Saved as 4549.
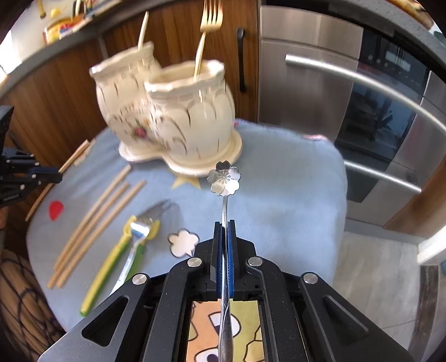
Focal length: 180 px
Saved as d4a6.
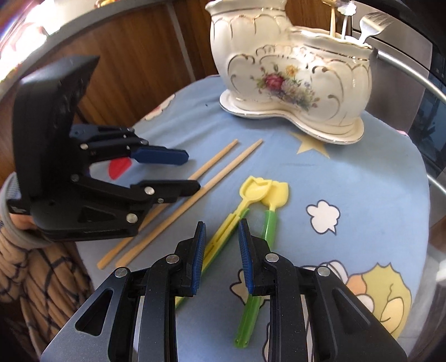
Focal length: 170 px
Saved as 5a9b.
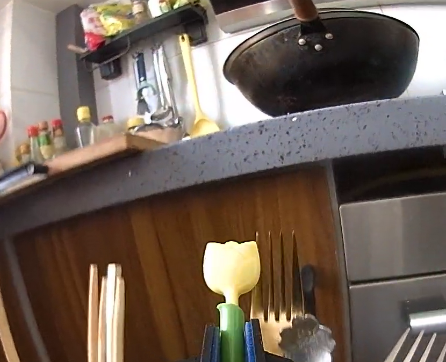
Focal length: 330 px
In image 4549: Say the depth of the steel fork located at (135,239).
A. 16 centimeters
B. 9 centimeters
A

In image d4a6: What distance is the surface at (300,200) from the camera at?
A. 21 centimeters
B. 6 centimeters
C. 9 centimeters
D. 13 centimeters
D

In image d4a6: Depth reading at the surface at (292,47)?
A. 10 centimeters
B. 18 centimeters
A

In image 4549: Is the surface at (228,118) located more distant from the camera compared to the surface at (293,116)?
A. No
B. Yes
A

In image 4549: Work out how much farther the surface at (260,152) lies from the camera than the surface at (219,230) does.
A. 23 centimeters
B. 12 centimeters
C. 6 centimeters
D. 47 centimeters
B

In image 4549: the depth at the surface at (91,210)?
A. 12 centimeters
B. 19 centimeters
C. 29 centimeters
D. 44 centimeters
B

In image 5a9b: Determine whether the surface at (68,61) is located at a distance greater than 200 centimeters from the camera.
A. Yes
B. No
B

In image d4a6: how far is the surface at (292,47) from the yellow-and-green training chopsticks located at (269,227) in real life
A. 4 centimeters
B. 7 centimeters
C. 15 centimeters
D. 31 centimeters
C

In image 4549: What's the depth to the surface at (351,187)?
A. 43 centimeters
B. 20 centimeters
A

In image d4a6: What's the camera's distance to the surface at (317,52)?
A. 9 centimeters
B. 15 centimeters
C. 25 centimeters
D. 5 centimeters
A

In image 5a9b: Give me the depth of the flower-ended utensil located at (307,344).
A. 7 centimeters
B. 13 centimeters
B

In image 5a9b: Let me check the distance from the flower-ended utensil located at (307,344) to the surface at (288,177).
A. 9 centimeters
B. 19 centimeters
B

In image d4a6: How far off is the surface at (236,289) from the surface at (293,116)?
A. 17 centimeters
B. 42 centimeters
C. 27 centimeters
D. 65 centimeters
A

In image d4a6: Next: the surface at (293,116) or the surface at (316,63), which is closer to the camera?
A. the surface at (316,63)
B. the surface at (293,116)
A

